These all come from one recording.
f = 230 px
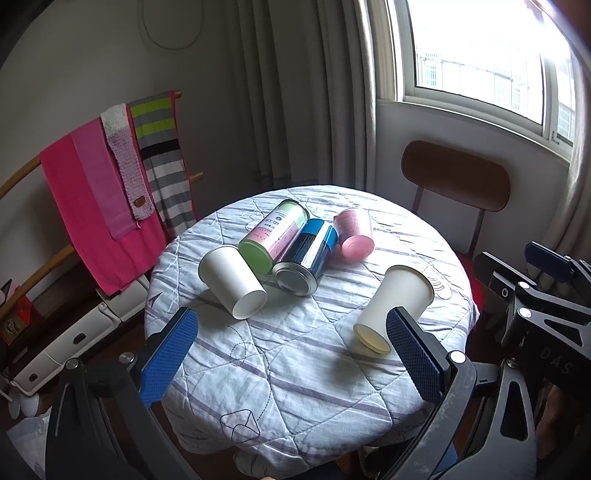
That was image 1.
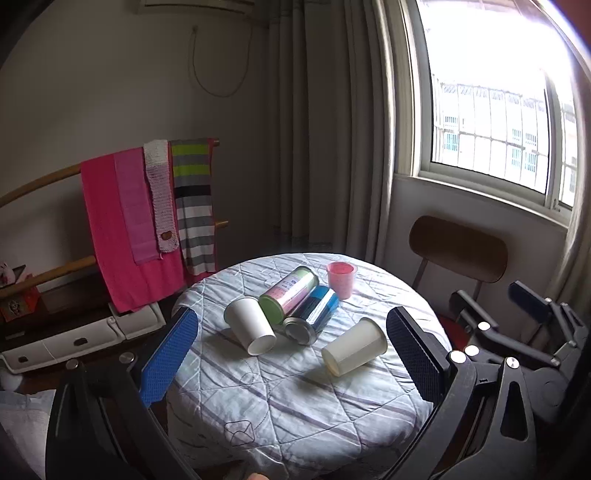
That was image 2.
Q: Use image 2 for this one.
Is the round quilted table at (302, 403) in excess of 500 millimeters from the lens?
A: No.
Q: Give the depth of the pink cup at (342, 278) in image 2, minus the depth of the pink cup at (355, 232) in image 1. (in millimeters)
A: 137 millimeters.
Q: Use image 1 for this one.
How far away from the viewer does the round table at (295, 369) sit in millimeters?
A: 227 millimeters.
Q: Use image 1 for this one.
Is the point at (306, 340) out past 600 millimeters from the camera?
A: No.
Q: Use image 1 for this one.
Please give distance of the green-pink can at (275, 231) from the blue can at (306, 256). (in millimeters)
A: 76 millimeters.
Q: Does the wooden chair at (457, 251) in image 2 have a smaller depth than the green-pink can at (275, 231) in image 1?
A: No.
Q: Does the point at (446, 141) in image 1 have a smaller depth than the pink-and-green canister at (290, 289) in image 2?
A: No.
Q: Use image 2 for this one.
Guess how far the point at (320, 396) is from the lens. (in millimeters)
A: 272 millimeters.
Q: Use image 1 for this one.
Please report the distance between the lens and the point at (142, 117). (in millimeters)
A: 759 millimeters.
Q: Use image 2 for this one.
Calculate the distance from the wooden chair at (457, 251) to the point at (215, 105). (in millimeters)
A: 1613 millimeters.
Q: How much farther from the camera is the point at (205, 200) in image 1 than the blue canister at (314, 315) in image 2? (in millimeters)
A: 1114 millimeters.
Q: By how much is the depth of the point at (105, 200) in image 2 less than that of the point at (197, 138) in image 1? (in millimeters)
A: 468 millimeters.
